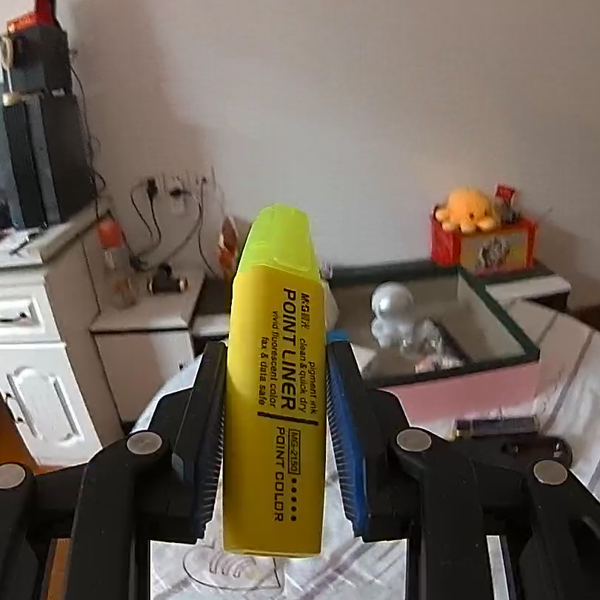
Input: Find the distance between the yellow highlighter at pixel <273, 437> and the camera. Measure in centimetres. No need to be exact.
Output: 10
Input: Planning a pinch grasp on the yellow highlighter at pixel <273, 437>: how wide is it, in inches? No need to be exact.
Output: 1
